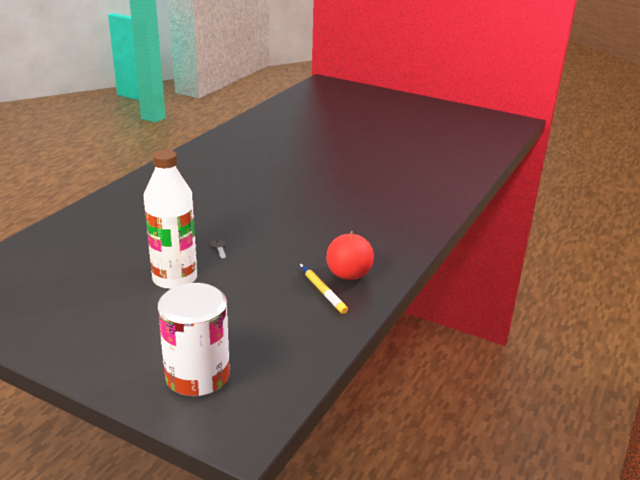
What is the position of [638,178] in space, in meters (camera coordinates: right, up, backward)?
(1.248, 0.241, -2.858)

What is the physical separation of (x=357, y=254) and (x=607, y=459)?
94.9 cm

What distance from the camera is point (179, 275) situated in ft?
3.28

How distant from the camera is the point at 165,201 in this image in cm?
94.1

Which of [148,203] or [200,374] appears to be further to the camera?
[148,203]

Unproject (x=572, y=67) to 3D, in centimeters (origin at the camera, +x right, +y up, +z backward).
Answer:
(142.1, 97.1, -410.7)

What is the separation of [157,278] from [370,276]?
11.79 inches

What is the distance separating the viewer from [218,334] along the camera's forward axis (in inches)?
31.23

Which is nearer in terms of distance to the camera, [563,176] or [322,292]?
[322,292]

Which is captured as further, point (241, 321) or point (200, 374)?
point (241, 321)

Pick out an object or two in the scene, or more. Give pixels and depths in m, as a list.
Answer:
- marker (325, 290): 0.996 m
- bottle (170, 224): 0.956 m

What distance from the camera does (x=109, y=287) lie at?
1004 millimetres

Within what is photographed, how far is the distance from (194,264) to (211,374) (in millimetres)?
241

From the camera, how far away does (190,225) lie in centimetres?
97.9

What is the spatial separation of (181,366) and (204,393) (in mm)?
46

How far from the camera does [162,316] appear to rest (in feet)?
2.56

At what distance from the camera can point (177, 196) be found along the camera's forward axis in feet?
3.10

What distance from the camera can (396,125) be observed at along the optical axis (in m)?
1.56
